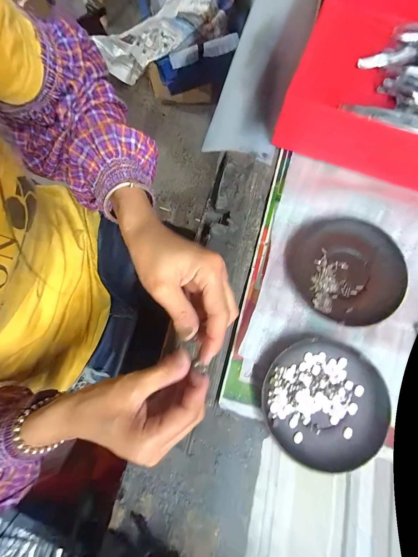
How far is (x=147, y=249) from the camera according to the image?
20.5 cm

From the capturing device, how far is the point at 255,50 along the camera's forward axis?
1.214 ft

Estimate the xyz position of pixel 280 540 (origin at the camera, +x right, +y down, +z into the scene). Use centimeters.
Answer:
(6.5, 24.1, 23.0)

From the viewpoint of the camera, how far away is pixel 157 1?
884 millimetres

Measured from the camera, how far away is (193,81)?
82.9cm

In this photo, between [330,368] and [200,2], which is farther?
[200,2]

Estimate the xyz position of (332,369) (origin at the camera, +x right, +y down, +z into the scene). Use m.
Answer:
(0.124, 0.091, 0.251)

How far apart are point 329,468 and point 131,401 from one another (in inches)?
7.64

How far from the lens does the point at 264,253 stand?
0.965ft

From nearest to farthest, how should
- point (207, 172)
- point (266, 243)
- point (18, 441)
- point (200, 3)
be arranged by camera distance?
1. point (18, 441)
2. point (266, 243)
3. point (200, 3)
4. point (207, 172)

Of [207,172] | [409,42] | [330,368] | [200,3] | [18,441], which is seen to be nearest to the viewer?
[18,441]

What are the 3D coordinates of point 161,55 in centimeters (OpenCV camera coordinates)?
(-14.0, -65.9, 74.0)

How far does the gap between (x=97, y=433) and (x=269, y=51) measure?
1.670ft

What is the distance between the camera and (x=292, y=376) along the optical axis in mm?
252

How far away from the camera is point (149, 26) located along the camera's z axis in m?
0.718

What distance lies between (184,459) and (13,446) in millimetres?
148

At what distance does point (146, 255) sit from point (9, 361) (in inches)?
9.42

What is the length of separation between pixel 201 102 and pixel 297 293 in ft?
3.535

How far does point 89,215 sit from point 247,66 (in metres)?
0.321

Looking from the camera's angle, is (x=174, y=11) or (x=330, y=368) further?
(x=174, y=11)

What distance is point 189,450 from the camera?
0.818 feet

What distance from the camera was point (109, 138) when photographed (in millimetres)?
233

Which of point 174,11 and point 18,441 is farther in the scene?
point 174,11
